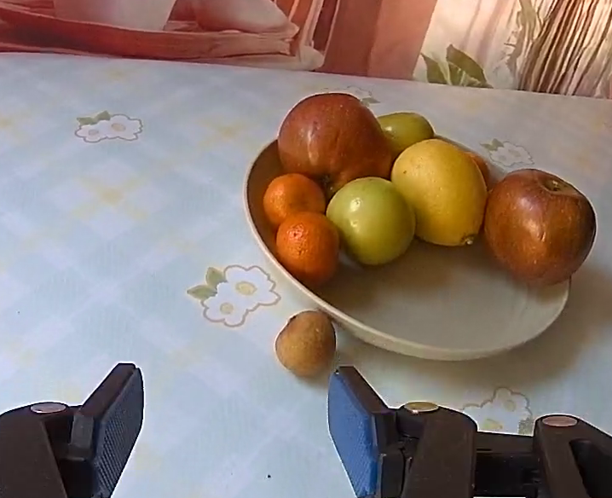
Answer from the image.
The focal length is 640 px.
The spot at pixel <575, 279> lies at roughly 39 centimetres from the camera.
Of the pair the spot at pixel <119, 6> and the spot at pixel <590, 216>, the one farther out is the spot at pixel <119, 6>.
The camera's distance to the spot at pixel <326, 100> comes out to 36 centimetres.
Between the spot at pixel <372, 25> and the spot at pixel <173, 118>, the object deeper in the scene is the spot at pixel <372, 25>.
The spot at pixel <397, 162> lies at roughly 36 centimetres from the camera.
